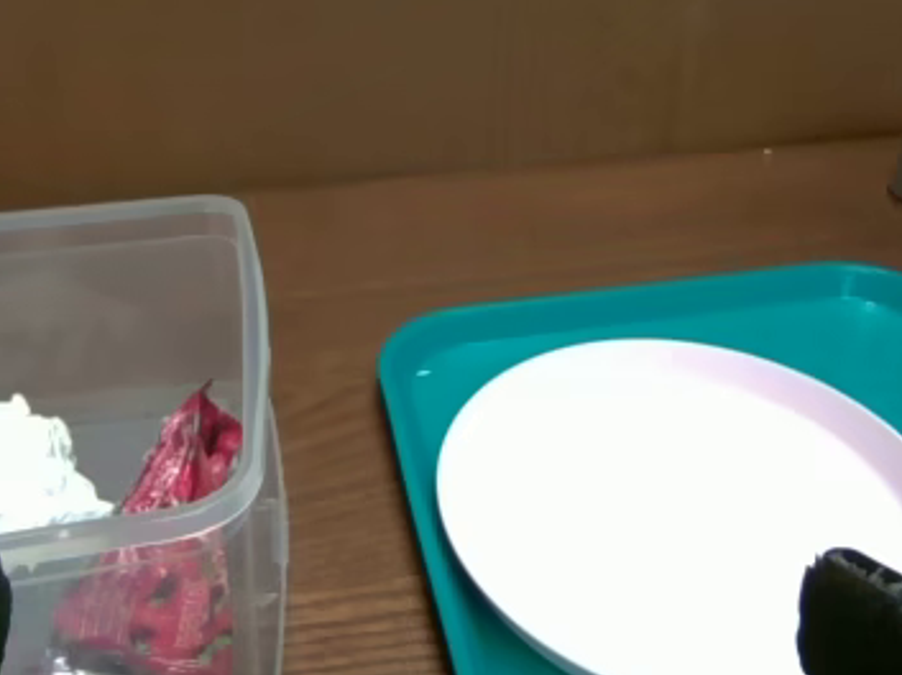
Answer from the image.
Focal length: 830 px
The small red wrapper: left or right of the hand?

left

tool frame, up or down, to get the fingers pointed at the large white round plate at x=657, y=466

down

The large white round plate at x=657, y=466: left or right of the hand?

right

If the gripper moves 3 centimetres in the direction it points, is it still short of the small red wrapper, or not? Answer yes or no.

yes

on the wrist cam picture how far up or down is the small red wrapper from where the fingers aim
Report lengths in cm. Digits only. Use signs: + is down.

+9.0

